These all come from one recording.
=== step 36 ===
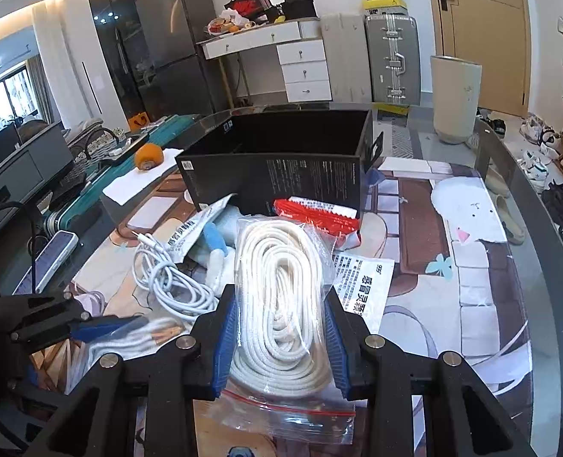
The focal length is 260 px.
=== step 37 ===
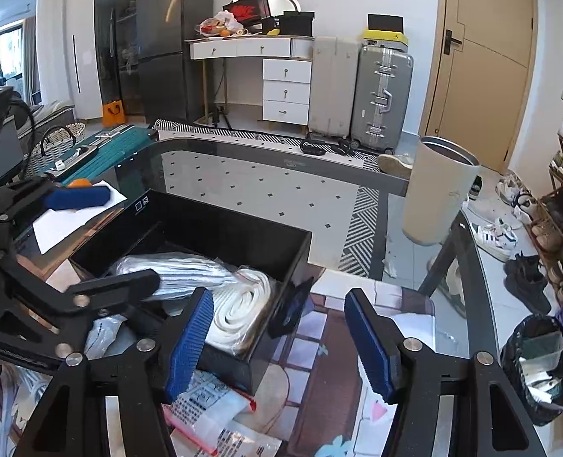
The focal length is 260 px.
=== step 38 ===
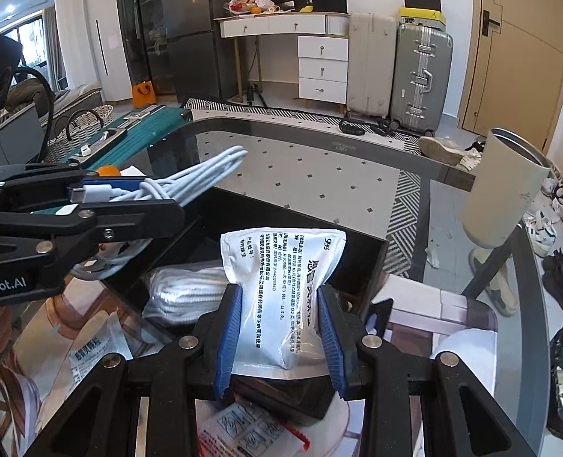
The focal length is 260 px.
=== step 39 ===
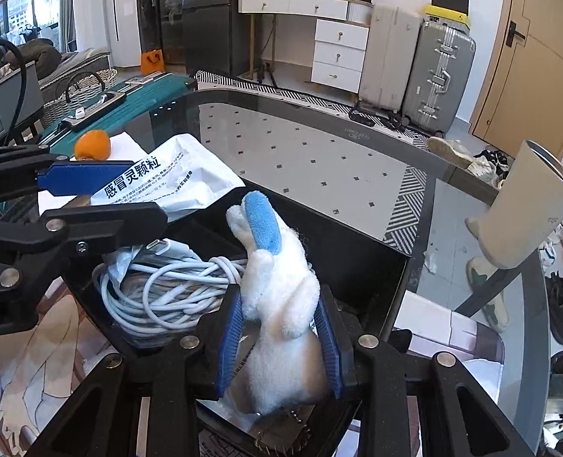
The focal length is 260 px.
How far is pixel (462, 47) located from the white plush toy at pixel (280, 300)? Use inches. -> Best guess: 65.3 inches.
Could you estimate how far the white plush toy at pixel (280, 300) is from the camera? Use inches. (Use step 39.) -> Close to 4.1 inches.
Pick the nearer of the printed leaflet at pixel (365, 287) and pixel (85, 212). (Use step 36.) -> Closer: the printed leaflet at pixel (365, 287)
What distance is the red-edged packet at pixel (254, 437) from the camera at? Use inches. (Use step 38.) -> It's 4.4 inches away.
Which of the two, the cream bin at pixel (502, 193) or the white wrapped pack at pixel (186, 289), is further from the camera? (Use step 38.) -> Looks like the cream bin.
